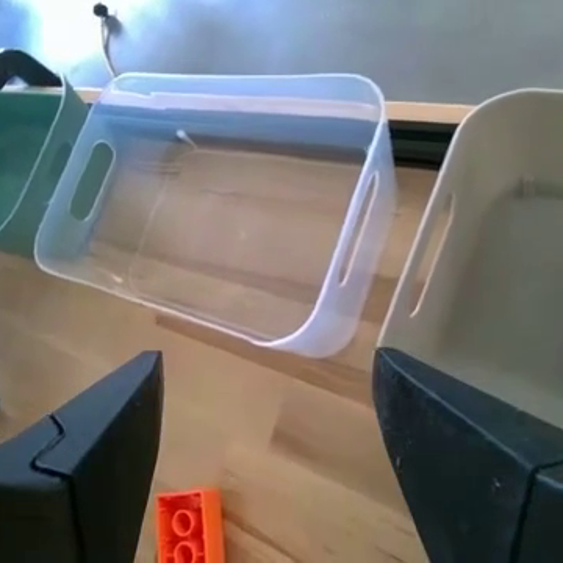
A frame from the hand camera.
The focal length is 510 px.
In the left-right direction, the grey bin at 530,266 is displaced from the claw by 14 cm to the right.
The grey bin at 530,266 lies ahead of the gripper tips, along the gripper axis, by 15 cm.
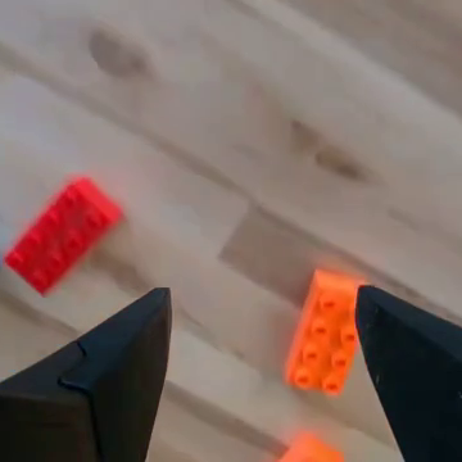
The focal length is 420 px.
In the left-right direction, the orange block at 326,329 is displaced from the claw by 4 cm to the right.
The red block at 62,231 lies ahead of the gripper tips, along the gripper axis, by 11 cm.
